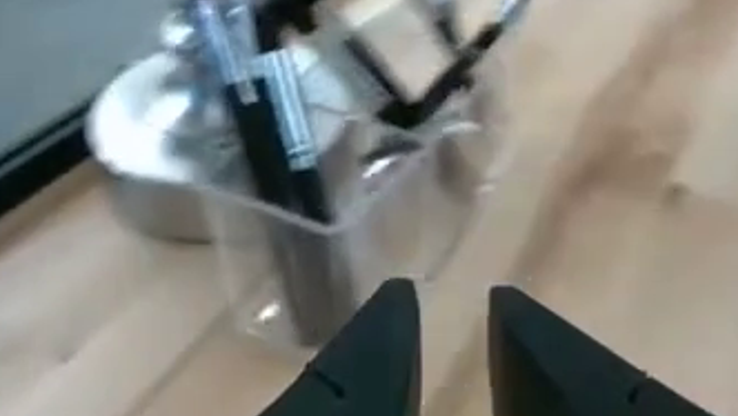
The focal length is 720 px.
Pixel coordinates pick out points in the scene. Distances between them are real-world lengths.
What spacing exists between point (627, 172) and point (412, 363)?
1.028 feet

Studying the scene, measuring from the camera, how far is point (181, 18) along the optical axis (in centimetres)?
31.6

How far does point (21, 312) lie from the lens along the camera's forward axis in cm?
30.8

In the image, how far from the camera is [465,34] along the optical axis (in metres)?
0.47

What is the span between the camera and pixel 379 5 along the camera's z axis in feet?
1.63

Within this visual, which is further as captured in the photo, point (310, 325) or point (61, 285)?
point (61, 285)

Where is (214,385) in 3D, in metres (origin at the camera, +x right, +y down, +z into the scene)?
(-0.058, 0.067, 0.277)

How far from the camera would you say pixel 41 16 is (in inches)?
93.07

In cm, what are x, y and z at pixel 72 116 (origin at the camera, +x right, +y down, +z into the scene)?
(-15.5, -4.8, 38.1)

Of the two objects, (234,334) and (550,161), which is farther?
(550,161)

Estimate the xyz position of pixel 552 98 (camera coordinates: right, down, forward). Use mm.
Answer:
(107, -64, 415)

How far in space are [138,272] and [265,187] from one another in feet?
0.32

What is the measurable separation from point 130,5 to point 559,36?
7.340 ft

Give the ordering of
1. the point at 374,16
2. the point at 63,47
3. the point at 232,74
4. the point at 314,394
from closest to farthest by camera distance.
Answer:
the point at 314,394, the point at 232,74, the point at 374,16, the point at 63,47

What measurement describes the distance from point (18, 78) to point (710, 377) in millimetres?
2179

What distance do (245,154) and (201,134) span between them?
75 mm

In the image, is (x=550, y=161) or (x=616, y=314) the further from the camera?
(x=550, y=161)

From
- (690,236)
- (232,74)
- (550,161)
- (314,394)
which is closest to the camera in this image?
(314,394)

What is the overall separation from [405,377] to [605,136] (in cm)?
34.0

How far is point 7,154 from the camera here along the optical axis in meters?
0.36

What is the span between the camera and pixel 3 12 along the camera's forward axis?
2395 millimetres

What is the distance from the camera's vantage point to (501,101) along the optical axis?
40.4 centimetres

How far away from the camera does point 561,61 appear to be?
447 mm
